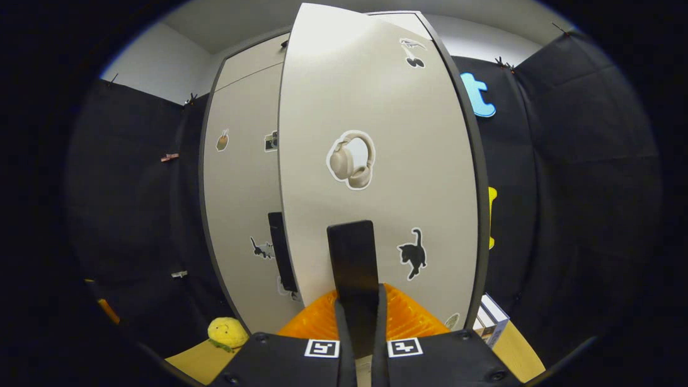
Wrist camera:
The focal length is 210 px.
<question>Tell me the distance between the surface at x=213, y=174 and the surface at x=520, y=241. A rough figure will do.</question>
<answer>It comes to 120 cm.</answer>
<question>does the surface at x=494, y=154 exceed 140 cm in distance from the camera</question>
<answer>No</answer>
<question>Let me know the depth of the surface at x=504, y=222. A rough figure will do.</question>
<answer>Around 69 cm.</answer>
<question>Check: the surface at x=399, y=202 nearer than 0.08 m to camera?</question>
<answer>No</answer>
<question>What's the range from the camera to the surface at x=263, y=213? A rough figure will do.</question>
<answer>Roughly 32 cm from the viewpoint.</answer>
